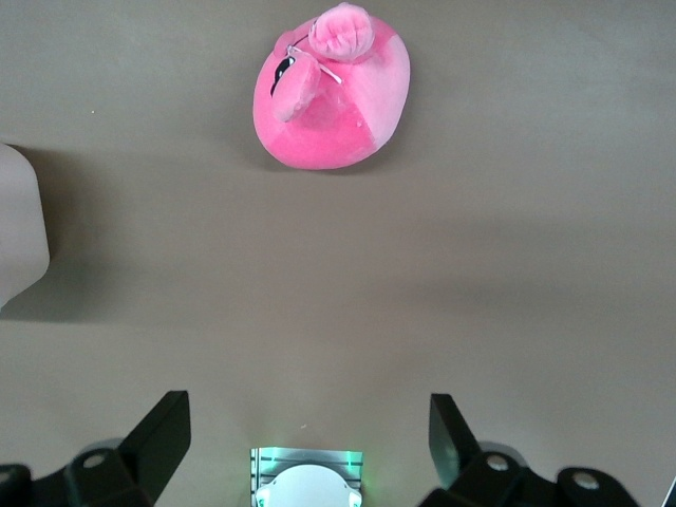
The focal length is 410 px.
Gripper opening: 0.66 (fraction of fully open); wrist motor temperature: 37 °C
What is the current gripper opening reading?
The gripper opening reads 0.66 of fully open.

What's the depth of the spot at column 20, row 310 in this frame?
607 mm

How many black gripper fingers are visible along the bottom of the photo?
Two

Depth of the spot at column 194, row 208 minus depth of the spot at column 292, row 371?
-87 mm

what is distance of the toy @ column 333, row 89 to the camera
379 mm

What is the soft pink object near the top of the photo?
A pink plush toy

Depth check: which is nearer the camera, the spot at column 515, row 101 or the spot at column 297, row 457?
the spot at column 515, row 101

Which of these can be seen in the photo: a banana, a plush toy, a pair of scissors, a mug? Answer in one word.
Plush

